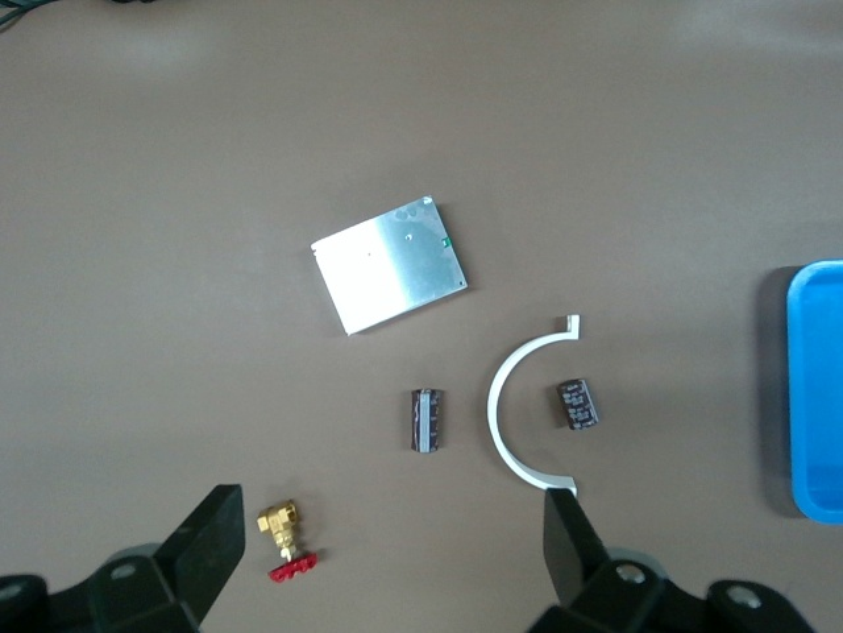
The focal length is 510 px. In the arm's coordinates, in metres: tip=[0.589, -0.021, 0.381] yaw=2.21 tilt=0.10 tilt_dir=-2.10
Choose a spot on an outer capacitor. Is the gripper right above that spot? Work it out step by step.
Outer capacitor: at (426, 398)
Going straight down, the gripper lands at: (431, 381)
Gap right in the picture ~ -0.004 m
Gap up in the picture ~ -0.016 m
Picture right, in the arm's axes = (cos(yaw), sin(yaw)) = (cos(2.21), sin(2.21)) = (-0.597, 0.803)
Picture up, in the arm's axes = (-sin(yaw), cos(yaw)) = (-0.803, -0.597)
Move = gap right * picture right + gap up * picture up = -0.004 * (-0.597, 0.803) + (-0.016) * (-0.803, -0.597) = (0.015, 0.006) m
Goal = tip + move = (0.589, -0.021) + (0.015, 0.006) = (0.604, -0.015) m
Length of the move = sqrt(0.015**2 + 0.006**2) = 0.016 m
Lined up (within 0.02 m)? 0.016 < 0.02, so yes
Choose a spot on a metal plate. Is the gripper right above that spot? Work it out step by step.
Metal plate: at (390, 264)
Going straight down, the gripper lands at: (431, 381)
Gap right in the picture ~ -0.037 m
Gap up in the picture ~ 0.121 m
Picture right, in the arm's axes = (cos(yaw), sin(yaw)) = (cos(2.21), sin(2.21)) = (-0.597, 0.803)
Picture up, in the arm's axes = (-sin(yaw), cos(yaw)) = (-0.803, -0.597)
Move = gap right * picture right + gap up * picture up = -0.037 * (-0.597, 0.803) + 0.121 * (-0.803, -0.597) = (-0.075, -0.102) m
Goal = tip + move = (0.589, -0.021) + (-0.075, -0.102) = (0.514, -0.123) m
Length of the move = sqrt((-0.075)**2 + (-0.102)**2) = 0.127 m
Lined up (within 0.02 m)? 0.127 >= 0.02, so no
